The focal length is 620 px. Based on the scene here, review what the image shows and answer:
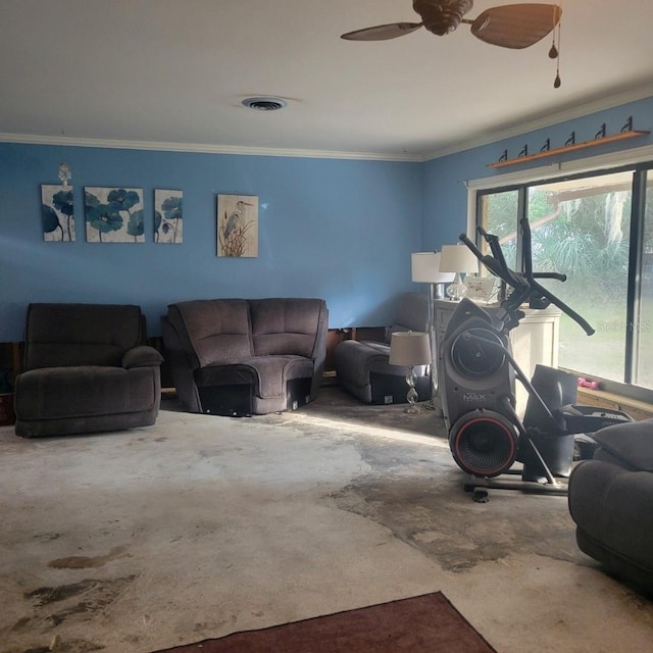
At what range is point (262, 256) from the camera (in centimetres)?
612

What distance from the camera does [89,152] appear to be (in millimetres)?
5512

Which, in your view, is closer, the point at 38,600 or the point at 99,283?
the point at 38,600

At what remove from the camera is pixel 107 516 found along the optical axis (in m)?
3.11

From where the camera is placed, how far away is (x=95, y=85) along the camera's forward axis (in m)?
3.71

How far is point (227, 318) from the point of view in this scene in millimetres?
5605

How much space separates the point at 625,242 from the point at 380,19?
2.44 m

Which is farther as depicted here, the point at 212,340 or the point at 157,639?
the point at 212,340

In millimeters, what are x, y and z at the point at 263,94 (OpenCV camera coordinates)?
(-401, -1484, 3932)

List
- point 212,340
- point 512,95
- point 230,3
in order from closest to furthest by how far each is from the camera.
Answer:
point 230,3
point 512,95
point 212,340

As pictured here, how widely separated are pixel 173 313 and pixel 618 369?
3534 mm

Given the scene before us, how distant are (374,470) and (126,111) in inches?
120

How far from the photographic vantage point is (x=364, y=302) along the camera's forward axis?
647 centimetres

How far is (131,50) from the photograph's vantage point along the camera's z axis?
3070 millimetres

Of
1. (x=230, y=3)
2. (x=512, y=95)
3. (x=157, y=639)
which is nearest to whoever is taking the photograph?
(x=157, y=639)

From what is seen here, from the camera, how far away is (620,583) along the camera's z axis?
97.0 inches

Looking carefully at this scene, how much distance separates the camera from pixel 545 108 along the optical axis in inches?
172

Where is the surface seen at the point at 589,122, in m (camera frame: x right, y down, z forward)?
(1.82, -1.41, 4.27)

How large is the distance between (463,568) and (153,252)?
13.9ft

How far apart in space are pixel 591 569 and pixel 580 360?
2.33 meters

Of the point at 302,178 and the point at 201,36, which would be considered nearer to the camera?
the point at 201,36

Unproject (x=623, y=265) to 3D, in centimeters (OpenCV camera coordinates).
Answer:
(203, -41, 420)

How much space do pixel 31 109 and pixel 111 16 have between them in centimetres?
207
